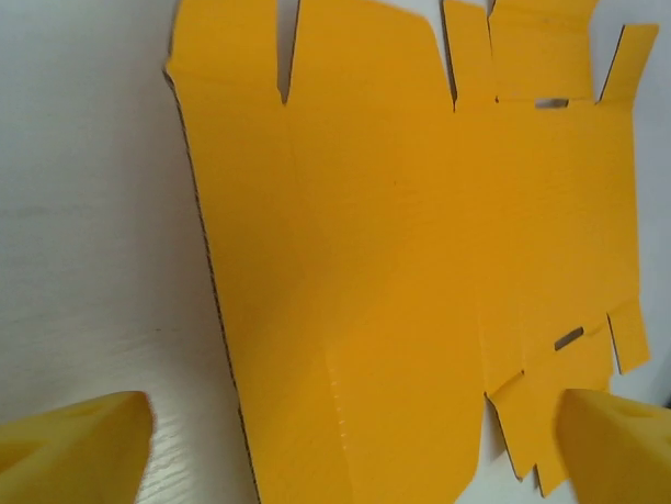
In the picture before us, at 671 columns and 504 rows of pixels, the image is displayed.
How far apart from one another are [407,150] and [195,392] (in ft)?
0.386

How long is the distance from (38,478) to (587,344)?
0.314m

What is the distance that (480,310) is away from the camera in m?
0.209

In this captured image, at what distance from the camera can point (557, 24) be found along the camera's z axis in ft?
0.846

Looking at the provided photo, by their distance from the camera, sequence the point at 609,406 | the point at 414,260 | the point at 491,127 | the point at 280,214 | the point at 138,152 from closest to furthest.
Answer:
the point at 609,406 → the point at 138,152 → the point at 280,214 → the point at 414,260 → the point at 491,127

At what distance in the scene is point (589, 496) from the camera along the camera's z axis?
81 mm

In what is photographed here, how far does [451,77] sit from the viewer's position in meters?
0.194

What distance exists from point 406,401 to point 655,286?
0.343 meters

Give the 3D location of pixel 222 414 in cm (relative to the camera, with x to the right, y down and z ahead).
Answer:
(-3.3, 4.7, 12.4)

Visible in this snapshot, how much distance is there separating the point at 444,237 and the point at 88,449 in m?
0.153

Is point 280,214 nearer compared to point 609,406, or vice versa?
point 609,406

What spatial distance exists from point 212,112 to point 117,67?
2.5 centimetres

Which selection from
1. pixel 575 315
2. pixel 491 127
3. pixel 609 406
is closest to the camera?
pixel 609 406

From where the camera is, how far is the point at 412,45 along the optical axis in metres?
0.175

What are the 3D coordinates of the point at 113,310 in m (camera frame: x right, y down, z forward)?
(-0.055, 0.014, 0.105)

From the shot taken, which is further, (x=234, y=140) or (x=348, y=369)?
(x=348, y=369)

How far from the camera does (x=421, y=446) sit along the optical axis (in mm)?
181

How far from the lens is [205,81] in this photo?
11.9 cm

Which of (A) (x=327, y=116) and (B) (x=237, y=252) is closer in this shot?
(B) (x=237, y=252)

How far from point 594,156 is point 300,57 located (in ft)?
0.816

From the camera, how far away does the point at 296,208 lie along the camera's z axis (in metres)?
0.139

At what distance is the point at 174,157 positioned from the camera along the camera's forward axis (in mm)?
114

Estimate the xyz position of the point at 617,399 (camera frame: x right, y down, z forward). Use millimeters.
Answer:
(55, 29, 83)
